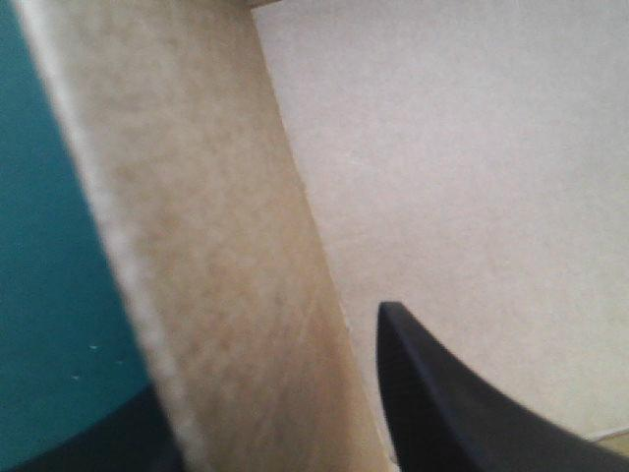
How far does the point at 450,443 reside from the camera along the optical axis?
6.7 cm

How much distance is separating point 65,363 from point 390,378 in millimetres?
121

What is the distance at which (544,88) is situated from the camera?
154 mm

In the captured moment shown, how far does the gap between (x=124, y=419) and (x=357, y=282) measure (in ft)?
0.333

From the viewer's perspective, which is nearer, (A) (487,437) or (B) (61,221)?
(A) (487,437)

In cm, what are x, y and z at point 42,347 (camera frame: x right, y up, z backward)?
(-9.1, -4.7, -16.8)

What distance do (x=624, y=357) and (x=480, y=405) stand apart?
12.9cm

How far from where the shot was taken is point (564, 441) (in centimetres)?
6.4

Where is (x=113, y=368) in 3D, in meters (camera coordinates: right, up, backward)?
(-0.068, -0.054, -0.170)

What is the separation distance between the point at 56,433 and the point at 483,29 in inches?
7.82

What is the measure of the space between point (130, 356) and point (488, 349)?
0.407 feet

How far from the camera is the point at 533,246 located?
0.163 metres

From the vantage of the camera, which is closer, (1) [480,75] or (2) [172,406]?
(2) [172,406]

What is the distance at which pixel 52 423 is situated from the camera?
17.4cm

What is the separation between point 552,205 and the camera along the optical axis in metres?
0.161

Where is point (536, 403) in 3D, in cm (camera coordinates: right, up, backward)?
(8.0, -6.8, -17.4)

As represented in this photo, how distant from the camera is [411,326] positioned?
0.102 m

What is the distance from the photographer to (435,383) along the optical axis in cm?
8.1

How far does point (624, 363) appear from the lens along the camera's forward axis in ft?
0.562

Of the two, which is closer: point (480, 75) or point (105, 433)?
point (105, 433)

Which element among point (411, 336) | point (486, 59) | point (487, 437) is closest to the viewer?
point (487, 437)

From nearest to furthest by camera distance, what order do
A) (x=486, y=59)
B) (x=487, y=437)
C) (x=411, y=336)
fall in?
(x=487, y=437) → (x=411, y=336) → (x=486, y=59)

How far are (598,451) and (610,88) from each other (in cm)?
12.9
